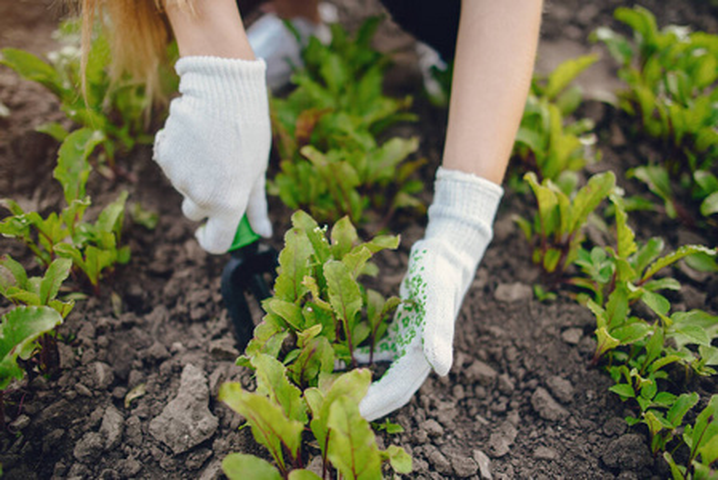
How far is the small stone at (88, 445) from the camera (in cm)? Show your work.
Endpoints: (88, 432), (88, 462)
True span: about 2.4 cm
Span in the image = 462 - 432 = 30 px
Focal length: about 880 px
Depth = focal length * true span / span in the image = 880 * 2.4 / 30 = 70.4 cm
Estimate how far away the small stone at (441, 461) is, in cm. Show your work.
Endpoints: (429, 450), (450, 475)
True span: about 2.6 cm
Span in the image = sqrt((450 - 429)^2 + (475 - 450)^2) = 33 px
Depth = focal length * true span / span in the image = 880 * 2.6 / 33 = 69.3 cm
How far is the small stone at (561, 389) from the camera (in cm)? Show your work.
Endpoints: (548, 376), (572, 400)
True span: about 3.0 cm
Span in the image = sqrt((572 - 548)^2 + (400 - 376)^2) = 34 px
Depth = focal length * true span / span in the image = 880 * 3.0 / 34 = 77.6 cm
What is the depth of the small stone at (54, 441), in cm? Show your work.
Endpoints: (60, 428), (44, 453)
True span: about 2.4 cm
Span in the image = sqrt((60 - 44)^2 + (453 - 428)^2) = 30 px
Depth = focal length * true span / span in the image = 880 * 2.4 / 30 = 70.4 cm
